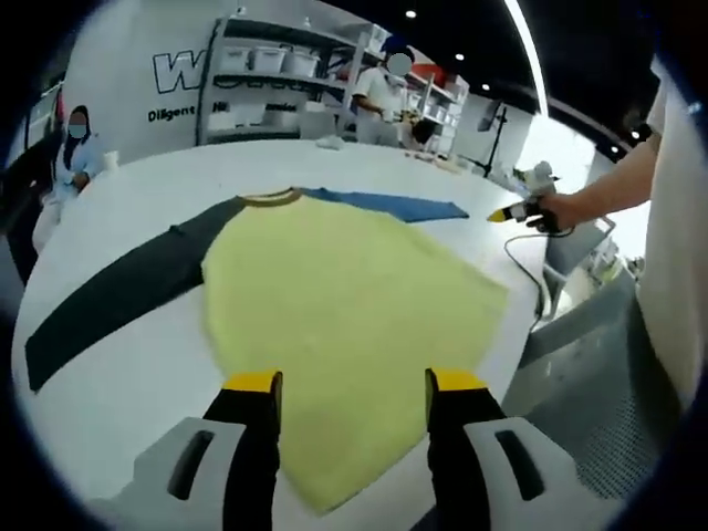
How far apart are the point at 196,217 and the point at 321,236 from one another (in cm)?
20.9

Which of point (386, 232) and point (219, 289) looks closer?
point (219, 289)

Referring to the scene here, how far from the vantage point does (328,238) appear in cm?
33.5

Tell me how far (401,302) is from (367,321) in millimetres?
53

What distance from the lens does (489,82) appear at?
3.442m

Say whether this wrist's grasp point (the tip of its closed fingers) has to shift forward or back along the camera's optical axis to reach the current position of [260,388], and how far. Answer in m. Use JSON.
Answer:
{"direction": "back", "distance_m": 0.043}

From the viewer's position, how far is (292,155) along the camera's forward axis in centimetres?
74.3

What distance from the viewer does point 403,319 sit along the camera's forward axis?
0.242 m

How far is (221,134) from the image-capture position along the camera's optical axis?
5.071 feet

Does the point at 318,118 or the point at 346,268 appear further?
the point at 318,118

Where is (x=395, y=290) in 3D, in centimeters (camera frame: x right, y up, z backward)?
(4.3, -3.0, -27.7)

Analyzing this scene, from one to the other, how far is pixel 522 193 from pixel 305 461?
3516 mm

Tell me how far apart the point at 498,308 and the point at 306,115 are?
2444 mm

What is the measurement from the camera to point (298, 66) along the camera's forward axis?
1.565 m

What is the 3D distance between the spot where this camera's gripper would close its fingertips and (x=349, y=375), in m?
0.066

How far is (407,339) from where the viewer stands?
8.71 inches

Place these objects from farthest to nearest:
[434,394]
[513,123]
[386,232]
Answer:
[513,123] → [386,232] → [434,394]

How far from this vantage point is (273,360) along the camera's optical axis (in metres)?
0.172

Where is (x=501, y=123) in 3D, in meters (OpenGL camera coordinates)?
(1.321, 1.312, -1.583)

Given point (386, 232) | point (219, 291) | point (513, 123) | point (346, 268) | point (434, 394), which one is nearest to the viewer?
point (434, 394)

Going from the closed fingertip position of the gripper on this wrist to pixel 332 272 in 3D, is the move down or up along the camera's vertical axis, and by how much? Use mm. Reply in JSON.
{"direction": "up", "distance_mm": 42}

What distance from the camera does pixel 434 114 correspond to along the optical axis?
3.447 metres

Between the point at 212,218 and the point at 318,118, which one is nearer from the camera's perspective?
the point at 212,218

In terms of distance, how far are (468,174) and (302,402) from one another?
1.737 meters

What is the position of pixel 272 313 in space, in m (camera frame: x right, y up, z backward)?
(-0.082, -0.046, -0.209)

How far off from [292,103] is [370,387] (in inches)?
122.04

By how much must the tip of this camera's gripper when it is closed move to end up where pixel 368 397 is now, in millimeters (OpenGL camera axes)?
(10, -54, -40)
